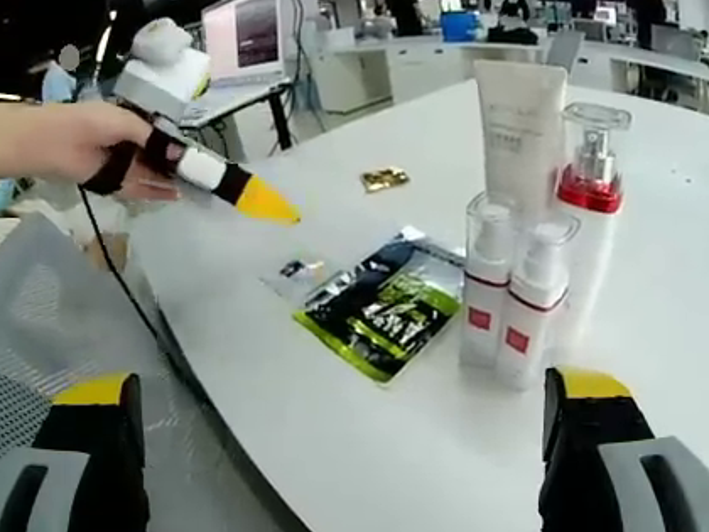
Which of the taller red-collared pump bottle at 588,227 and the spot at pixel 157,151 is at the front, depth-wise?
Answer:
The taller red-collared pump bottle at 588,227, by the look of it.
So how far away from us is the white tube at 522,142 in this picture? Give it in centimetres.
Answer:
It's roughly 17.9 centimetres from the lens.
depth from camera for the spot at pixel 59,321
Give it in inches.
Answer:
Depth: 7.9 inches.
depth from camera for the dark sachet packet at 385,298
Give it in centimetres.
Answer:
Depth: 30.6 centimetres.
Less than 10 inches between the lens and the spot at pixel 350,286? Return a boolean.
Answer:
false
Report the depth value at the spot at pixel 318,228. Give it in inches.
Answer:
Estimated at 16.9 inches.
